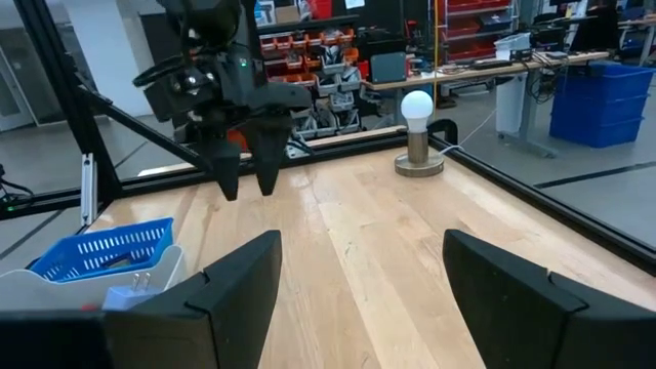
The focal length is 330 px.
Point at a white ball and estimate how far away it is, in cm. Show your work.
Pixel: (417, 101)
Endpoints: (401, 104), (433, 104)
Size in the image = 433 − 401 = 32 px
Actual size ≈ 5.8 cm
Distance = focal length × actual size ÷ size in the image = 330 × 5.8 ÷ 32 = 59.8 cm
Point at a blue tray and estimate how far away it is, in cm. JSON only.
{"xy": [124, 249], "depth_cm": 50.2}
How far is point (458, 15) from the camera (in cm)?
459.9
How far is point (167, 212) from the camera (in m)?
0.63
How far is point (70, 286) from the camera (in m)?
0.35
